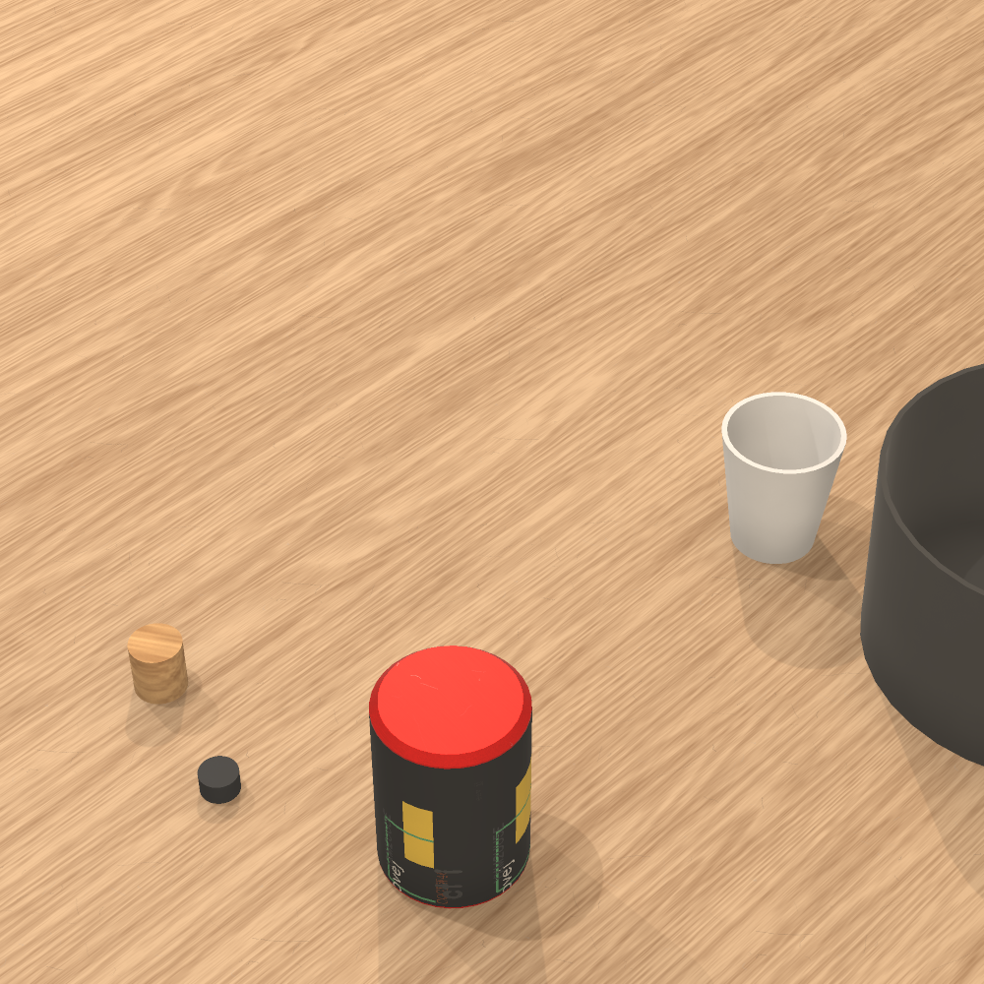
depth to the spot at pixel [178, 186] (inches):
59
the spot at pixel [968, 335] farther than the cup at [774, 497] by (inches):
8
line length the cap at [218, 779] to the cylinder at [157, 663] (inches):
3
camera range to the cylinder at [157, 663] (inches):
44
